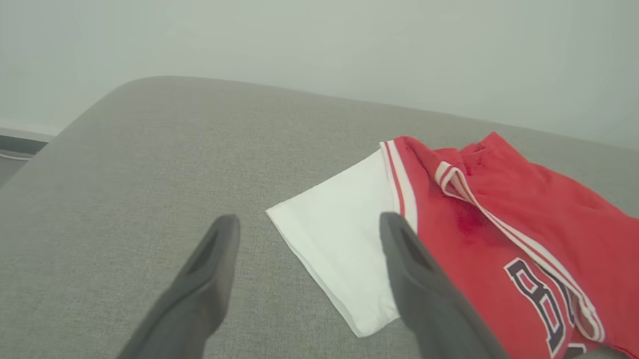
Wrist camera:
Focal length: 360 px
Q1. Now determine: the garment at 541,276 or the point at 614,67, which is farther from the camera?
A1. the point at 614,67

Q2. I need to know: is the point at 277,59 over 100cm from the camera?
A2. no

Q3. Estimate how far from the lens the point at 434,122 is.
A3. about 50.7cm

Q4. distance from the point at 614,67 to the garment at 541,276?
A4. about 60.3cm

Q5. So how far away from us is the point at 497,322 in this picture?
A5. about 22.1cm

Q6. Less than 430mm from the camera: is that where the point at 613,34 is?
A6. no

